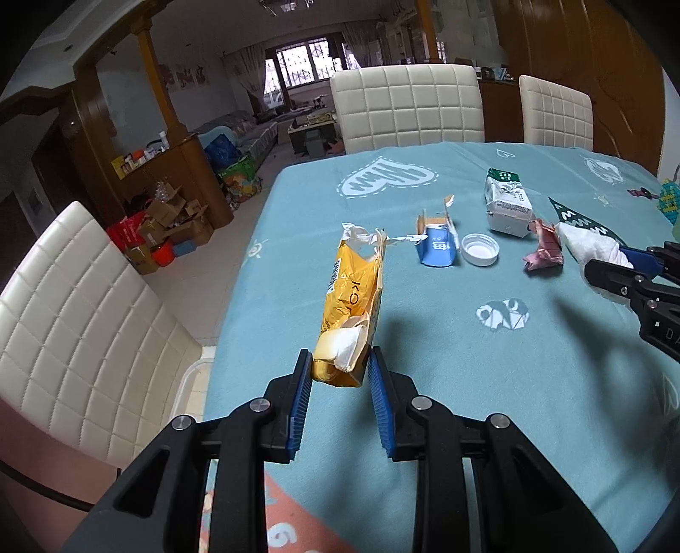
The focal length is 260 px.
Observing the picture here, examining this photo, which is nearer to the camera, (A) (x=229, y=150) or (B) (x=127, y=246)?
(B) (x=127, y=246)

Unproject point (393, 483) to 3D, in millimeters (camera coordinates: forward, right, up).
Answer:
(125, 33, -119)

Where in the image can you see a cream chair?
[77, 298]

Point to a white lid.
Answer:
[479, 250]

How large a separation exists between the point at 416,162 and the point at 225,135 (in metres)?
2.588

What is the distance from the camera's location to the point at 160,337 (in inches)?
18.87

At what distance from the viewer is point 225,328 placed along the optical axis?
0.813 ft

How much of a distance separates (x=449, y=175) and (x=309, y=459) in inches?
16.63

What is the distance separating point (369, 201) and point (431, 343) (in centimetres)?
23.2

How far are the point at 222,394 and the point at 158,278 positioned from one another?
216.9cm

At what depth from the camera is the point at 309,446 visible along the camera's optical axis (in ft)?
0.500

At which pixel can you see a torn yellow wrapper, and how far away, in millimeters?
[351,298], 126 millimeters

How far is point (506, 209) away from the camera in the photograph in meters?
0.228

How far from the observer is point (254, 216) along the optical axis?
82.32 inches

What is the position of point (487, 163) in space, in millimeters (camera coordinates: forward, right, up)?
(390, 275, 234)

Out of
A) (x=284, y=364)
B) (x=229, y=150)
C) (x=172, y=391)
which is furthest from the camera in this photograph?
(x=229, y=150)

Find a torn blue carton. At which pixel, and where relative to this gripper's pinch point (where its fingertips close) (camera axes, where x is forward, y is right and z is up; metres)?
(438, 249), offset (0.125, 0.101, 0.076)

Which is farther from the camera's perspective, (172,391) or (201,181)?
(201,181)

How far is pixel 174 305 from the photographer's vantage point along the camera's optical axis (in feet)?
4.980

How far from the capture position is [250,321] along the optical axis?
9.56 inches

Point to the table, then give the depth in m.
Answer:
[496, 376], 0.157 m

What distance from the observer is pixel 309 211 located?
36.7cm
